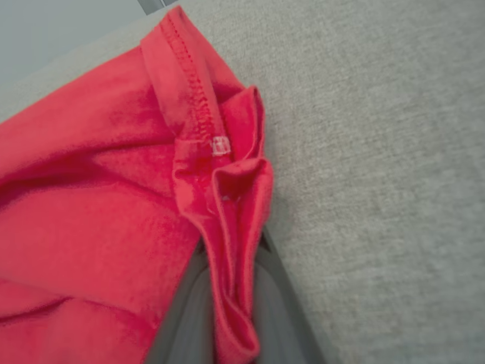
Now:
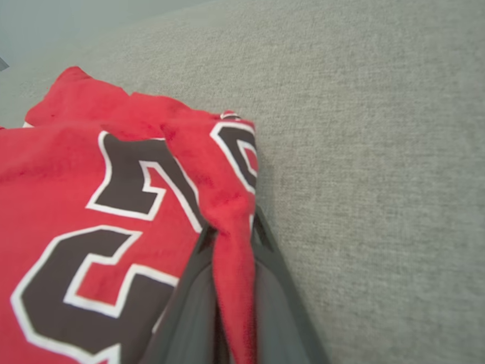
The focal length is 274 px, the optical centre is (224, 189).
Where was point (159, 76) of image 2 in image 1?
out of view
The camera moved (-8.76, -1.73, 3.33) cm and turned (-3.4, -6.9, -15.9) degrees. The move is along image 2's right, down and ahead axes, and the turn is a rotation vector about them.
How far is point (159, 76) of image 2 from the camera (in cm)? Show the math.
Match in image 1: out of view, so can't triangulate
Depth by eye ≈ 19.8 cm
